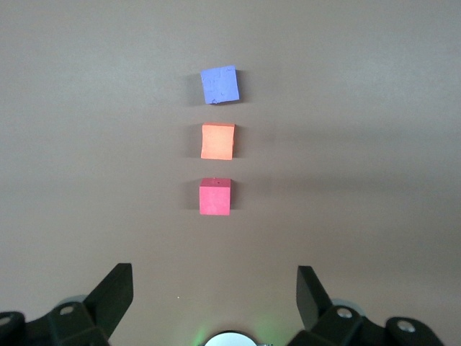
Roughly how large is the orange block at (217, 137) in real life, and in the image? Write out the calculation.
Actual size ≈ 6.6 cm
Edge pixels: (216, 158), (218, 123)
Size in the image = sqrt((218 - 216)^2 + (158 - 123)^2) = 35 px
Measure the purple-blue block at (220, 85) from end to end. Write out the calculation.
Actual size ≈ 5.8 cm
Edge pixels: (217, 68), (223, 101)
Size in the image = sqrt((223 - 217)^2 + (101 - 68)^2) = 34 px
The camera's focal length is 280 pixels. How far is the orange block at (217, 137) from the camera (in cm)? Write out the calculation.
Distance = focal length * actual size / size in the image = 280 * 6.6 / 35 = 52.8 cm
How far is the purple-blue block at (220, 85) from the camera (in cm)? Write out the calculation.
Distance = focal length * actual size / size in the image = 280 * 5.8 / 34 = 47.8 cm
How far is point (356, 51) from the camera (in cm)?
53.4
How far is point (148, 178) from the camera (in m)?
0.601
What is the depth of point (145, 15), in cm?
51.9
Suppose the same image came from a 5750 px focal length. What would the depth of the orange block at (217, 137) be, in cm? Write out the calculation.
Distance = focal length * actual size / size in the image = 5750 * 6.6 / 35 = 1084.3 cm
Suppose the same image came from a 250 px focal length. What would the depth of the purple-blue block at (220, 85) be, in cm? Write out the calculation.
Distance = focal length * actual size / size in the image = 250 * 5.8 / 34 = 42.6 cm
